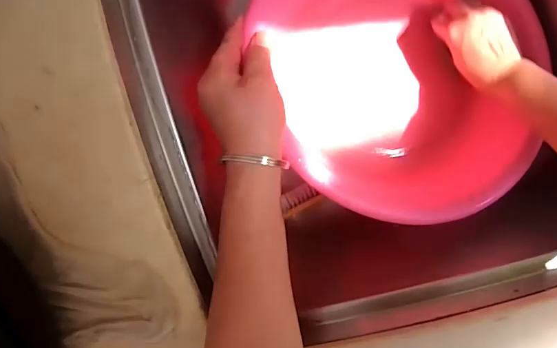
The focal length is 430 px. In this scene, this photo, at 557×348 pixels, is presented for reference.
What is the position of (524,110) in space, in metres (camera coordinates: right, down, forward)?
(0.211, -0.062, 0.322)

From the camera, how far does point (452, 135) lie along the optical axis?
41.3 centimetres

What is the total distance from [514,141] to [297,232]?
0.257 m

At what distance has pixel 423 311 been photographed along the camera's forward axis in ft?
1.000

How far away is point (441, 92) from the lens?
1.408 feet

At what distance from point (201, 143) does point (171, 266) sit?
10.6 centimetres

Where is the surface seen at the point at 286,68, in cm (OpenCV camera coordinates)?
(0.7, -10.8, 42.7)

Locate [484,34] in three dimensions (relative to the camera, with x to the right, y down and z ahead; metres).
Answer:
(0.186, -0.136, 0.346)

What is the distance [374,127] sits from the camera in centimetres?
43.2

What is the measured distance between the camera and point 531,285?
0.960 feet

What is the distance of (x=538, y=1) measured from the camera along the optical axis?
1.129 ft

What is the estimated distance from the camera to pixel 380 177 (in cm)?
37.6

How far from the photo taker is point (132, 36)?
301mm

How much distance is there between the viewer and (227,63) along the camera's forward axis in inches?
12.49
